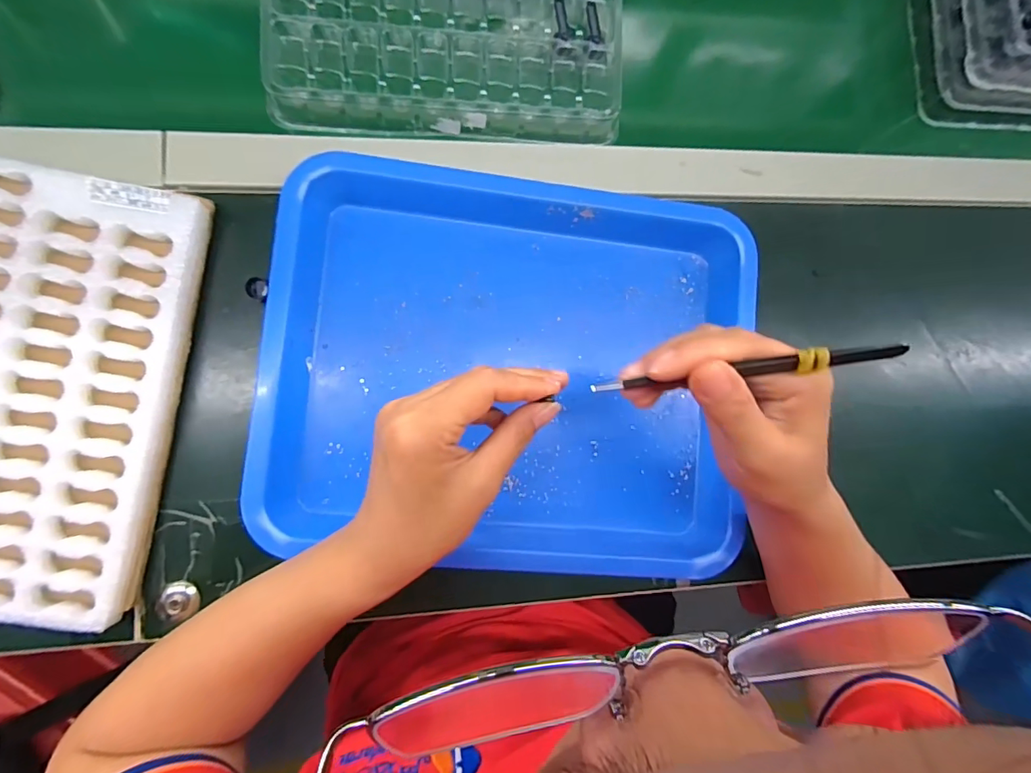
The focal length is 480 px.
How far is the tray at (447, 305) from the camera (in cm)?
33.3
